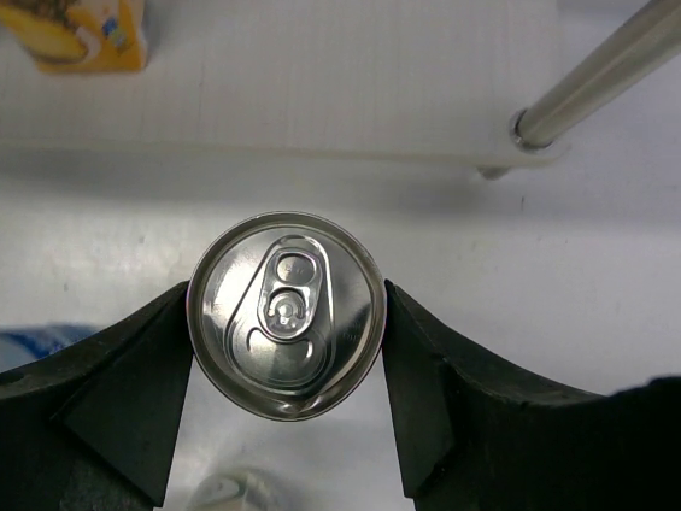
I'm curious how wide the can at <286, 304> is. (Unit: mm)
About 56 millimeters
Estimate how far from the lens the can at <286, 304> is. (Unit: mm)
About 131 millimeters
